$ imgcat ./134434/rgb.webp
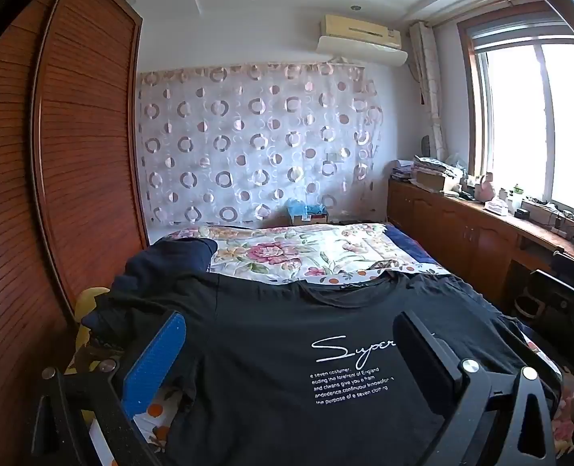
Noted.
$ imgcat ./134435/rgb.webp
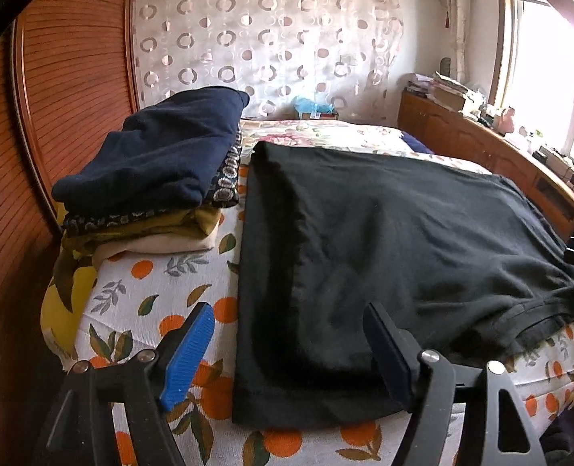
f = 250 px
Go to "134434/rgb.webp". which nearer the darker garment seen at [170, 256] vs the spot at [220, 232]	darker garment seen at [170, 256]
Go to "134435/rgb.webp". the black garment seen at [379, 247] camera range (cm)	19
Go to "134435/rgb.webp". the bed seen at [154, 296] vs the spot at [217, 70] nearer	bed seen at [154, 296]
